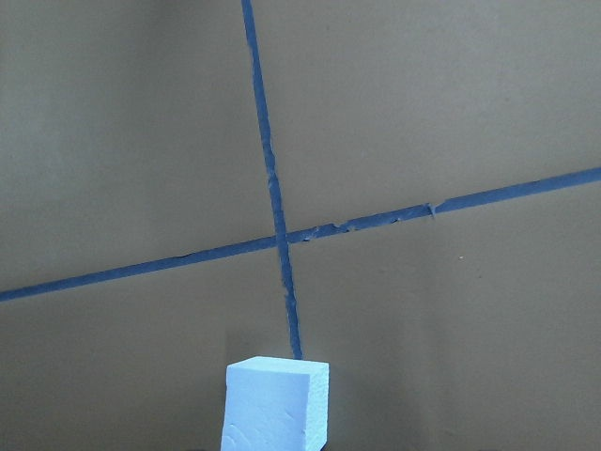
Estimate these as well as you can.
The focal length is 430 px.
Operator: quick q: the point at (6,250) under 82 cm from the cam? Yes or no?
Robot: Yes
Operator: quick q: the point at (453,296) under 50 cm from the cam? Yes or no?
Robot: Yes
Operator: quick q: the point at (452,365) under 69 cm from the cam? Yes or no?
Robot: Yes
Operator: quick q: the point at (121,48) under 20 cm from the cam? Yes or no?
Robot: No
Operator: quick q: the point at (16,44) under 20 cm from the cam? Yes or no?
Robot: No
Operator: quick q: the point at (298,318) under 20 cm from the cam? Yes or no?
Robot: No
